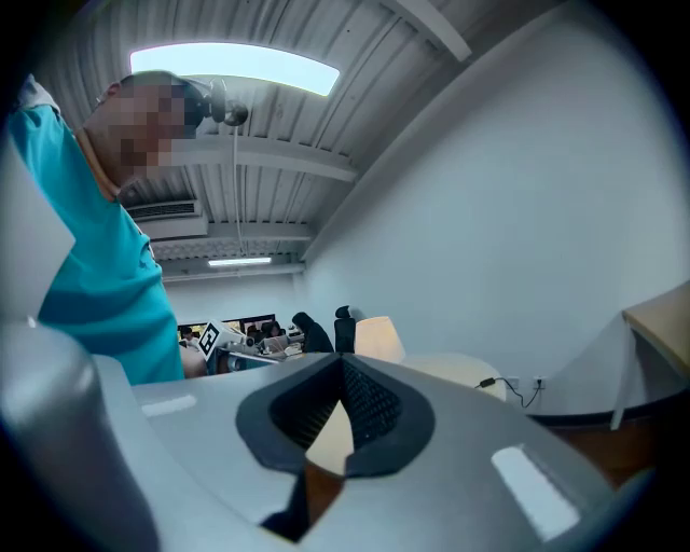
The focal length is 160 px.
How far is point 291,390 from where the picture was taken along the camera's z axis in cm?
5.9

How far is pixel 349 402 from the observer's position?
0.088 metres

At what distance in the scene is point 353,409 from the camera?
84mm

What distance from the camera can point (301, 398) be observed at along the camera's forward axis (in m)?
0.064
